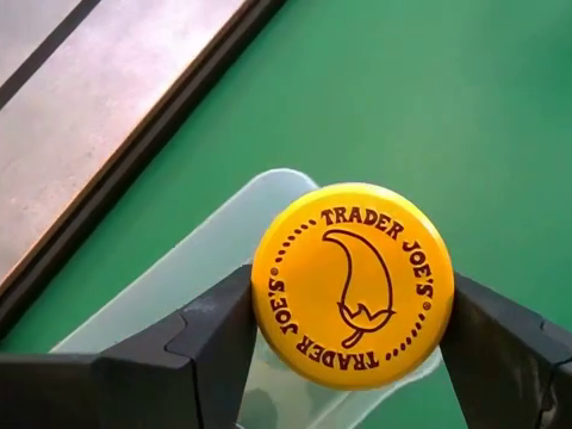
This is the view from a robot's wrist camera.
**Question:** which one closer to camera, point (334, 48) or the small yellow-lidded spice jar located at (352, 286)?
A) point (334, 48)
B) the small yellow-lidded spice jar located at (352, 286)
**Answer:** B

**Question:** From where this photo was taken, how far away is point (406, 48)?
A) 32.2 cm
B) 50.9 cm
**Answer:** A

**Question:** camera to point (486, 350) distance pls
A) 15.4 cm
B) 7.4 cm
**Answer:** B

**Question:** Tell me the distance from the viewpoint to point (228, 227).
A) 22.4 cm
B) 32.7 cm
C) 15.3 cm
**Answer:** A

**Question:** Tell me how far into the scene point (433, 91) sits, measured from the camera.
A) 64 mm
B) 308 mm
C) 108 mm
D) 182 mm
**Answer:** B

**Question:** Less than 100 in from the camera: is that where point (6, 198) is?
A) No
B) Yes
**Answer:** B

